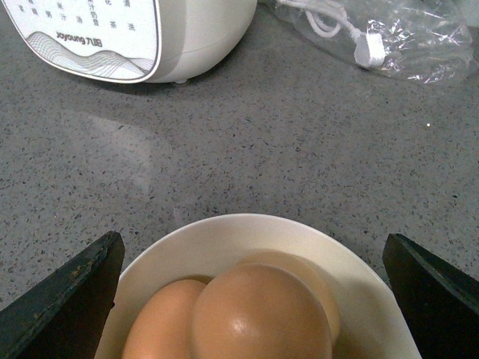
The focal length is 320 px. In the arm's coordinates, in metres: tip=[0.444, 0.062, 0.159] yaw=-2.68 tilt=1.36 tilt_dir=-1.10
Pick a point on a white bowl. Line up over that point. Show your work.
White bowl: pixel (206, 246)
Spot straight below the gripper: (244, 339)
Error right in the image ≈ -0.016 m
Error up in the image ≈ 0.024 m
Image right, in the arm's axes = (cos(yaw), sin(yaw)) = (cos(-2.68), sin(-2.68)) = (-0.895, -0.445)
Image up, in the arm's axes = (-sin(yaw), cos(yaw)) = (0.445, -0.895)
Move = error right × image right + error up × image up = -0.016 × (-0.895, -0.445) + 0.024 × (0.445, -0.895) = (0.025, -0.014) m
New position = tip + move = (0.444, 0.062) + (0.025, -0.014) = (0.469, 0.048) m
Length of the move = √(0.025² + (-0.014)²) = 0.029 m
Lined up already (within 0.02 m)? 0.029 ≥ 0.02, so no
